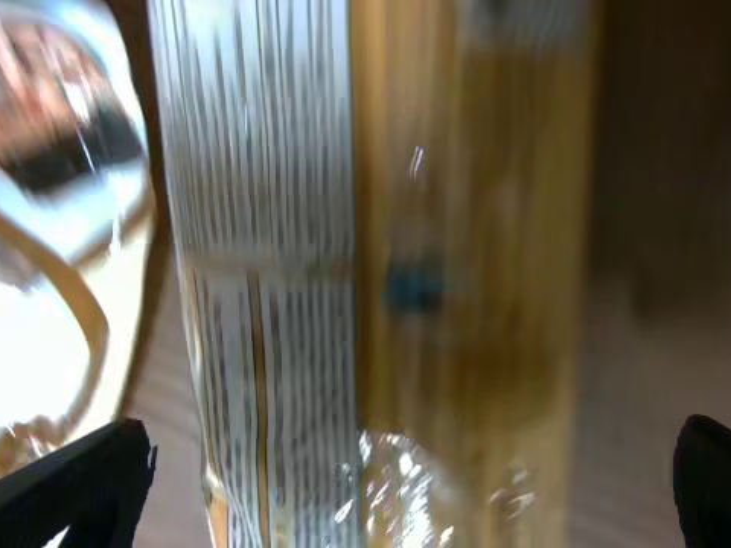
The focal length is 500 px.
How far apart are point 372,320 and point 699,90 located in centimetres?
9.2

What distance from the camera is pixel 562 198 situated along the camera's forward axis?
9.1cm

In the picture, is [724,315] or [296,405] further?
[724,315]

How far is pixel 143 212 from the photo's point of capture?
115 mm

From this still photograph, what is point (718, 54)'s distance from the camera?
10.6 cm

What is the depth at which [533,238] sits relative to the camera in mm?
91

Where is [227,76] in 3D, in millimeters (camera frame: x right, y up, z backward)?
(-24, 35, -87)

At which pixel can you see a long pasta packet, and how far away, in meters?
(274, 305), 0.093 meters

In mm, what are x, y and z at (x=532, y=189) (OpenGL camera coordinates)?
(30, 15, -89)

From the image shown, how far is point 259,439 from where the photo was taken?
0.099 metres

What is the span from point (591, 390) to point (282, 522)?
8.1 centimetres

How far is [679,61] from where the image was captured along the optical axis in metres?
0.107

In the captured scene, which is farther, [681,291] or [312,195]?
[681,291]

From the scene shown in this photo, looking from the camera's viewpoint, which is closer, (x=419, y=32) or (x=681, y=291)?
(x=419, y=32)

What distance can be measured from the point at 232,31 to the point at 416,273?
0.052 metres

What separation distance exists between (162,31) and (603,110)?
0.094 m

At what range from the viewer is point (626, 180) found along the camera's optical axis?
114 millimetres

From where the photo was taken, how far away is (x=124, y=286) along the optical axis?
0.122 m
